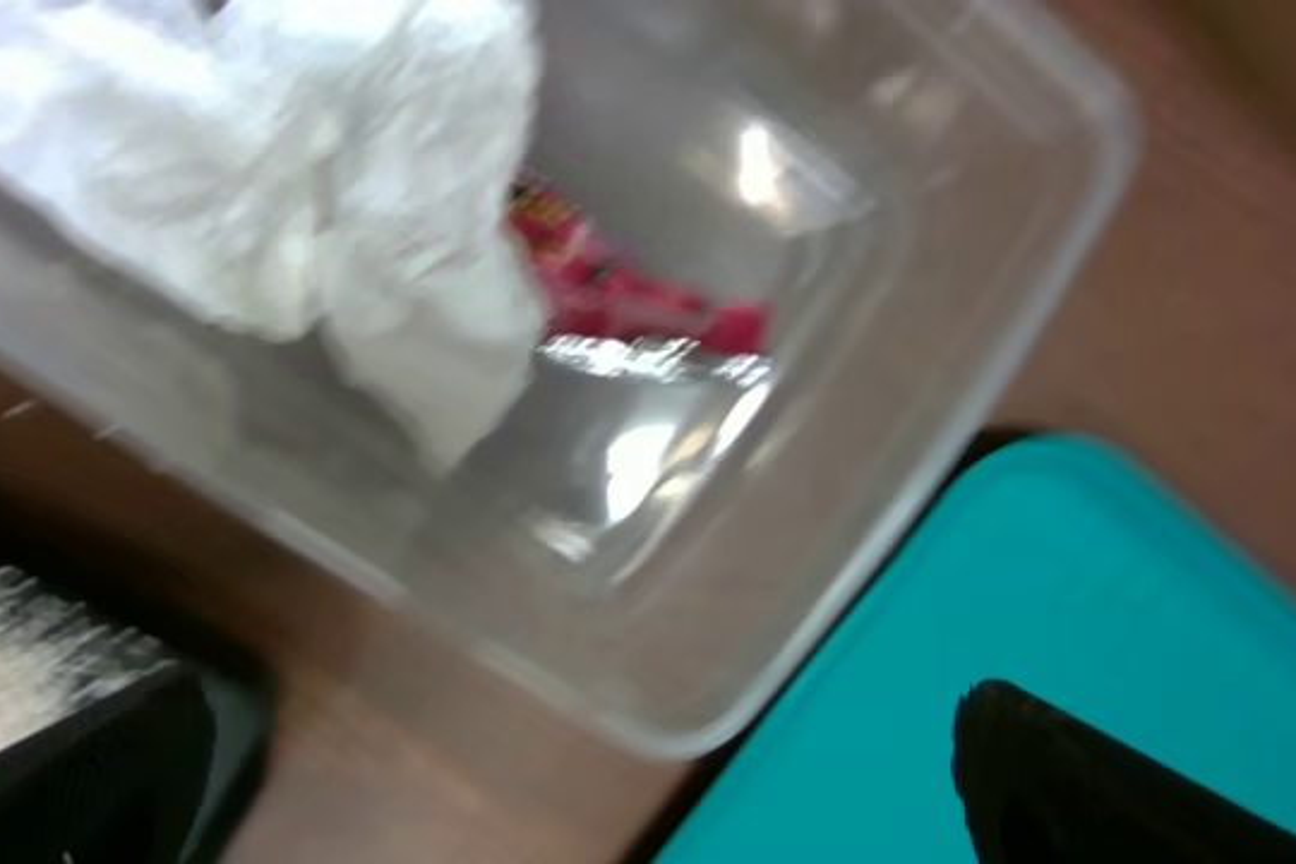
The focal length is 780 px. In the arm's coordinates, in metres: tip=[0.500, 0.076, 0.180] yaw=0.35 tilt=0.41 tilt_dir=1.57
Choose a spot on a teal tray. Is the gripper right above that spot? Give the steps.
Teal tray: pixel (1062, 586)
Where the gripper would land: (506, 493)
Gap right in the image ≈ 0.215 m
Gap up in the image ≈ -0.038 m
Image right, in the arm's axes = (cos(yaw), sin(yaw)) = (cos(0.35), sin(0.35)) = (0.939, 0.343)
Image up, in the arm's axes = (-sin(yaw), cos(yaw)) = (-0.343, 0.939)
Move = gap right * image right + gap up * image up = 0.215 * (0.939, 0.343) + (-0.038) * (-0.343, 0.939) = (0.215, 0.038) m
Target = tip + move = (0.500, 0.076) + (0.215, 0.038) = (0.715, 0.114) m
Length of the move = sqrt(0.215^2 + 0.038^2) = 0.218 m
Lined up (within 0.02 m)? 0.218 >= 0.02, so no
